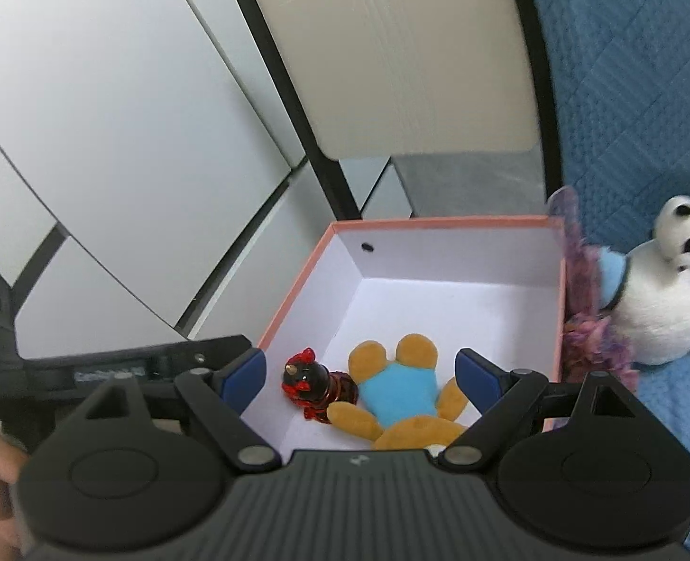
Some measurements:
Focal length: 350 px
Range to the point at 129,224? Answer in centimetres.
Approx. 37.6 centimetres

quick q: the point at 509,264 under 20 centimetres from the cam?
No

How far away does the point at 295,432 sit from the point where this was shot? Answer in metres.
Approx. 0.367 metres

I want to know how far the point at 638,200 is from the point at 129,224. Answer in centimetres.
Approx. 53.9 centimetres

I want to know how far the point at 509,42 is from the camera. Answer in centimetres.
Approx. 21.7 centimetres

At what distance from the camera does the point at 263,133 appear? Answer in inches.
Approx. 20.5 inches

